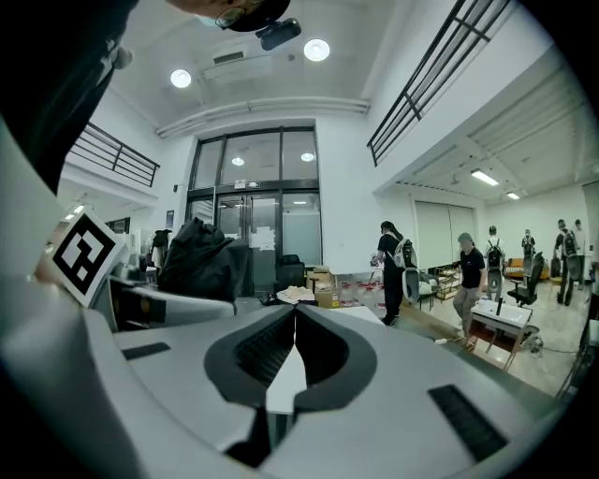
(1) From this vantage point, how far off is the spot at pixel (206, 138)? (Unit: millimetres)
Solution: 3381 mm.
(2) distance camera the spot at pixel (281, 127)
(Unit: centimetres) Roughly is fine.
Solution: 341 cm.
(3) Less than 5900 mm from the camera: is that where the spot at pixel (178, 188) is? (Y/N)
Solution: Y.
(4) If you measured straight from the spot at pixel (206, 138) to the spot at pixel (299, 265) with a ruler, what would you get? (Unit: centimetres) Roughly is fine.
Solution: 461 cm.
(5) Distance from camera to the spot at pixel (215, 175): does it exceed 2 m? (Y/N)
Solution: Y.
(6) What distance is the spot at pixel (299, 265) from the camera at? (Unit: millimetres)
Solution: 2420 mm.
